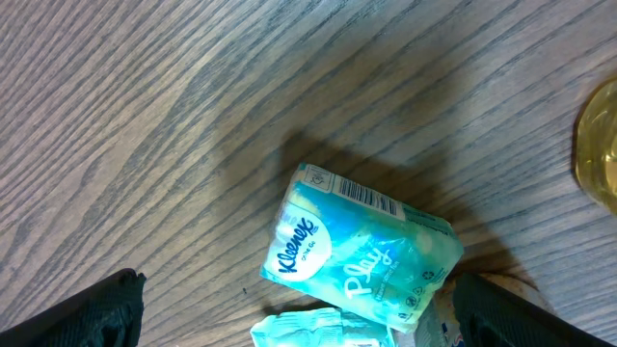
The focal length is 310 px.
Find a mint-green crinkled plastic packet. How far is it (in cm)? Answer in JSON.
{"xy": [362, 252], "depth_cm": 12.7}
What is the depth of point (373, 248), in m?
0.126
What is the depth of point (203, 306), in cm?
19.4
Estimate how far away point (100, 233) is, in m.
0.183
